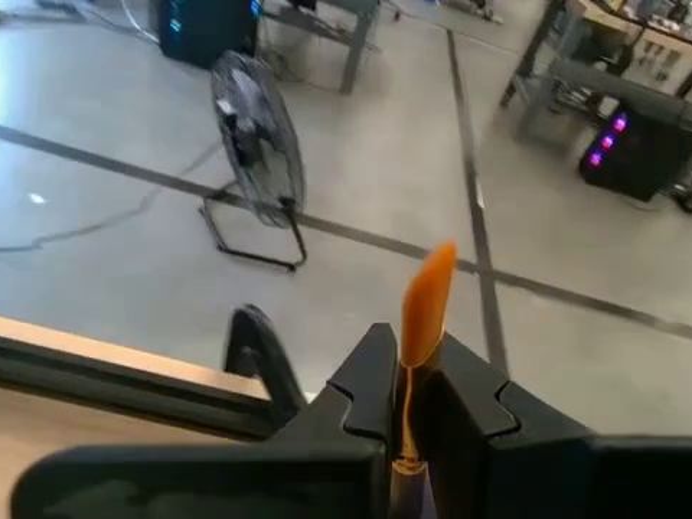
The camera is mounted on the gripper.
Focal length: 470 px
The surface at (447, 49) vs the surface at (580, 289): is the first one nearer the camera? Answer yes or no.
No

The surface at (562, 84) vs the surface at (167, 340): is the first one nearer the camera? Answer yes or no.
No

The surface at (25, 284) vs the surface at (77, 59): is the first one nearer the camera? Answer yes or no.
Yes

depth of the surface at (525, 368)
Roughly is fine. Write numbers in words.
One hundred fifty-seven centimetres

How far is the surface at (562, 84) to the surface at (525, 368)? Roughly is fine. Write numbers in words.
Two hundred twenty-one centimetres

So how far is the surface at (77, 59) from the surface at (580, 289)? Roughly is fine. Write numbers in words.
Two hundred fifty-six centimetres

